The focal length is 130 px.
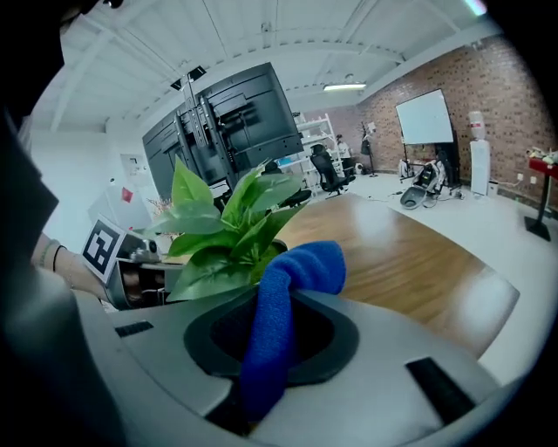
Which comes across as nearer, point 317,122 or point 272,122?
point 272,122

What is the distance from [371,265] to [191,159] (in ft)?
3.047

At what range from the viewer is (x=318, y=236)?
1.029 ft

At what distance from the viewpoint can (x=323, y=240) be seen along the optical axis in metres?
0.292

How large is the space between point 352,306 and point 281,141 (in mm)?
820

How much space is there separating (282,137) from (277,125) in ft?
0.282

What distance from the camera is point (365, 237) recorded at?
244mm

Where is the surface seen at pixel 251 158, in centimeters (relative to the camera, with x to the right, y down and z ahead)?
(-15.1, -38.0, 73.2)

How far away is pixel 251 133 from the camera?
2.285 ft

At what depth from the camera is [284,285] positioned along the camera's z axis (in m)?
0.091

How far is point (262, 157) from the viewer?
72.7 centimetres

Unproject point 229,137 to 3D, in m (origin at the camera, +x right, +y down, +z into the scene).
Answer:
(-0.291, -0.525, 0.709)

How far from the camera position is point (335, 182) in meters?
2.058

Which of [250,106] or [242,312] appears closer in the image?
[242,312]

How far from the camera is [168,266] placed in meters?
0.122

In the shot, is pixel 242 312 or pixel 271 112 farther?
pixel 271 112

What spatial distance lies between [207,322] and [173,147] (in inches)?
42.15
